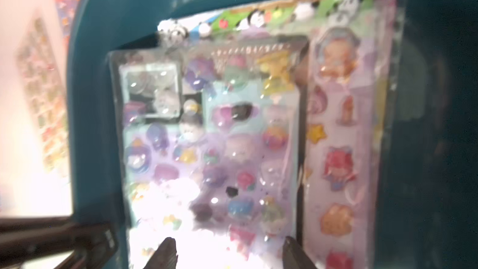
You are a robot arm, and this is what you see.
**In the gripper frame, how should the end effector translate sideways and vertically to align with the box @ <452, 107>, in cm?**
right 8.7, up 6.0

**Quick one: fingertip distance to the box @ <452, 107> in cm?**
10.7

